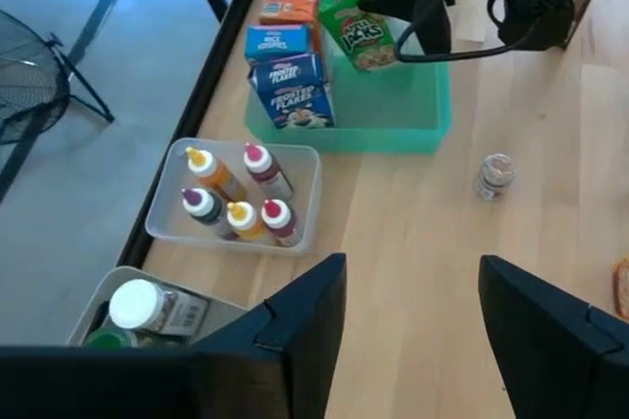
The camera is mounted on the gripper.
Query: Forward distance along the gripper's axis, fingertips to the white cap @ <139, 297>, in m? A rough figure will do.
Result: 0.22 m
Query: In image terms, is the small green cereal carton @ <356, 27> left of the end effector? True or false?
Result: True
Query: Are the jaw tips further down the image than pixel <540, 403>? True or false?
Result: False
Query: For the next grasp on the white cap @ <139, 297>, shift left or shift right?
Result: Left
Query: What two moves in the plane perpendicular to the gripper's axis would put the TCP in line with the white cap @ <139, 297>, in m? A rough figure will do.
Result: Left 0.23 m, then down 0.15 m
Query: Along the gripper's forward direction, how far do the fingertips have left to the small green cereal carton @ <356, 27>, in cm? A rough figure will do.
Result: 42 cm
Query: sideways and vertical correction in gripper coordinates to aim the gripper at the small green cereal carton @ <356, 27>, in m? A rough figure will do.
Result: Left 0.03 m, then up 0.09 m
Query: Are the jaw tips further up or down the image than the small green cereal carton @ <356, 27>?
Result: Down
